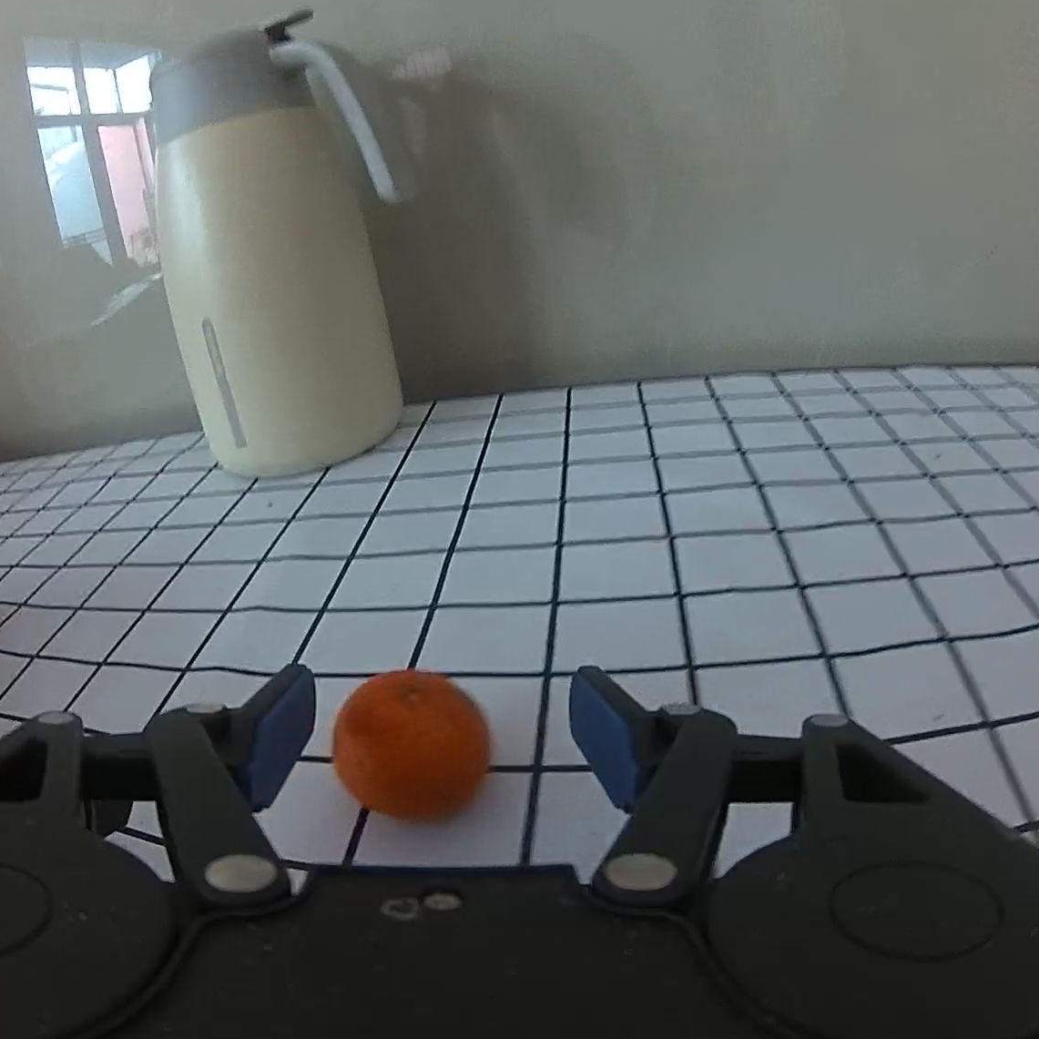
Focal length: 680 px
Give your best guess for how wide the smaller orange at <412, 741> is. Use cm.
3.9 cm
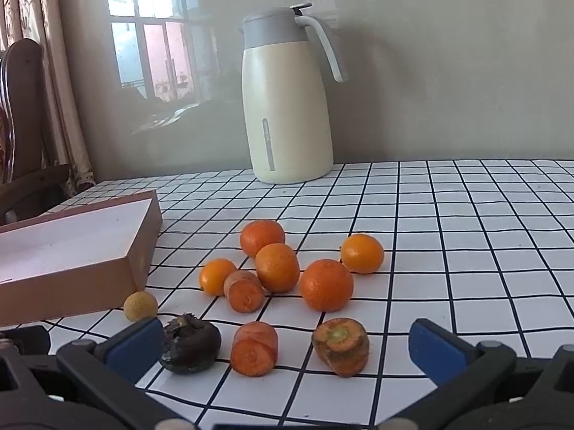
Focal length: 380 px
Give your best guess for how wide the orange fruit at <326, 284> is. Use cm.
3.8 cm
